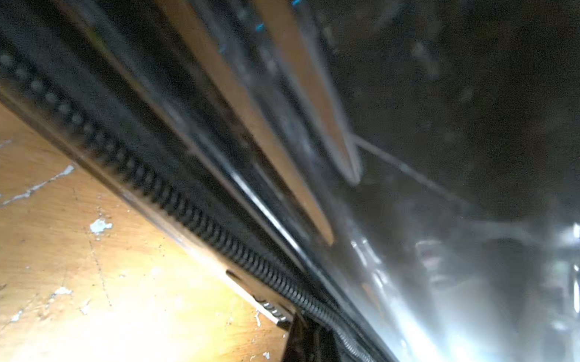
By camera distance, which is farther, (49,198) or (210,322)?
(210,322)

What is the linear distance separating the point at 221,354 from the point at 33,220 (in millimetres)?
148

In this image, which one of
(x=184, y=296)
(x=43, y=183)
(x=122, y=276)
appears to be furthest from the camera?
(x=184, y=296)

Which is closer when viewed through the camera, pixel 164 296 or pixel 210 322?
pixel 164 296

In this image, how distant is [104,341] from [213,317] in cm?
6.7

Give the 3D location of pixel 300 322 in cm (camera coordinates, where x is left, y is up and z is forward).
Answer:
(-0.4, -4.5, 8.5)

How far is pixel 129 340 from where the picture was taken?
0.496ft

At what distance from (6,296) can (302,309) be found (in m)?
0.133

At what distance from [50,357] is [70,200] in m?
0.072

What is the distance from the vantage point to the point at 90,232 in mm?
137

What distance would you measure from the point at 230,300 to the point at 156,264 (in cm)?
6.7

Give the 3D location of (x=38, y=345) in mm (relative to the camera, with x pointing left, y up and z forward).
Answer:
(119, -73, 124)

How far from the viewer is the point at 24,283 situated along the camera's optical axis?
0.395ft

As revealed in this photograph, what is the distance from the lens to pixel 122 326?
0.149 meters

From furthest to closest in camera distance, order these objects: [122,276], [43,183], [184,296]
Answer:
[184,296], [122,276], [43,183]

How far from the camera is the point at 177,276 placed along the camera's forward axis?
0.171m

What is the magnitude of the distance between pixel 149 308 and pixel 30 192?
0.086m

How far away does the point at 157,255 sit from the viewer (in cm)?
16.1

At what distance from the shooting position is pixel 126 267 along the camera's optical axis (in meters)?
0.150

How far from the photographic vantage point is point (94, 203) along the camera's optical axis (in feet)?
0.452

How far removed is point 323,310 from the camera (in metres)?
0.099

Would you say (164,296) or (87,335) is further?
(164,296)

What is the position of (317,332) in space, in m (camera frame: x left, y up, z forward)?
(-0.009, -0.046, 0.082)
